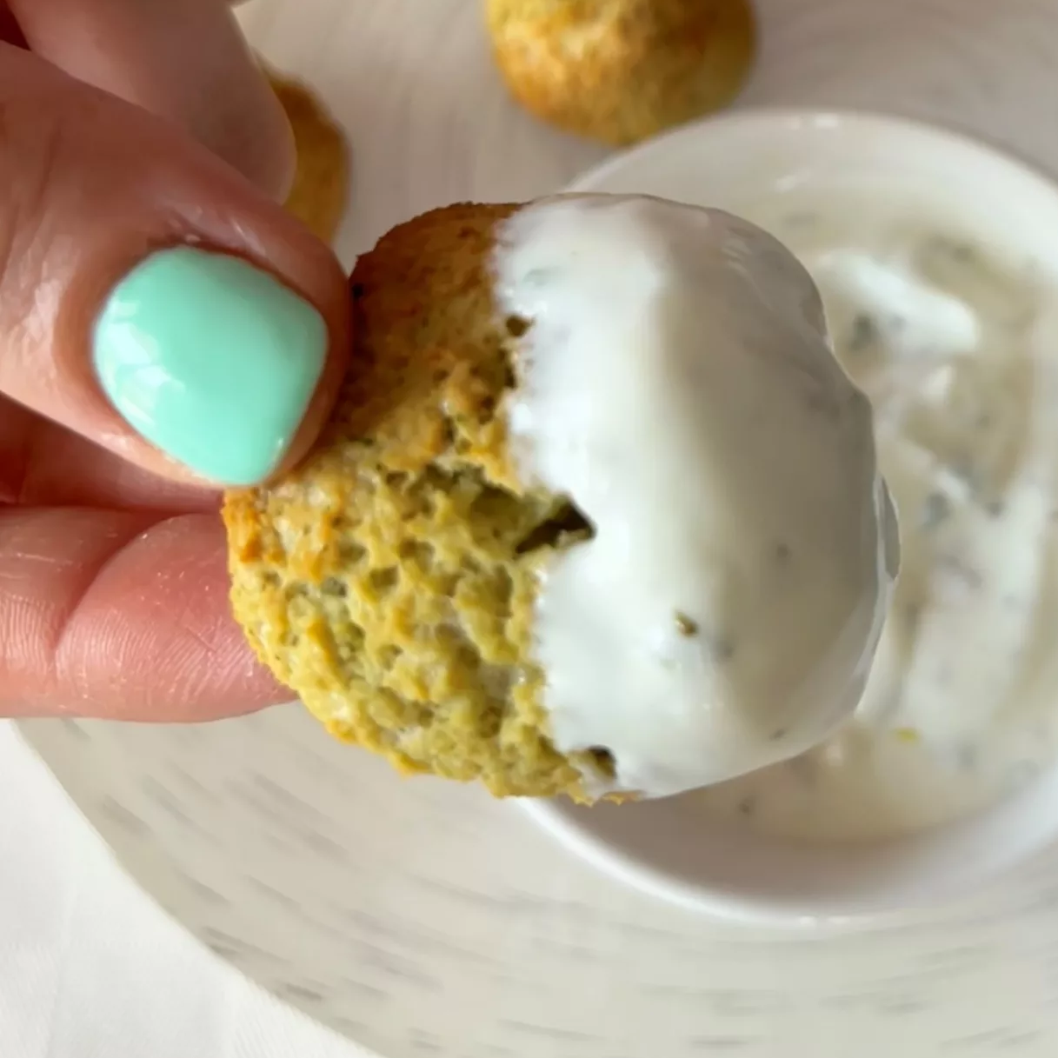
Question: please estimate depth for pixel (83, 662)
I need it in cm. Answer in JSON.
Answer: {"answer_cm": 24.0}

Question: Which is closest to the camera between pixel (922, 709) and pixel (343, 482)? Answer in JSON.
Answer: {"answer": "pixel (343, 482)"}

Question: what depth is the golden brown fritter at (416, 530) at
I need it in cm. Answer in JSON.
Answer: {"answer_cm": 17.9}

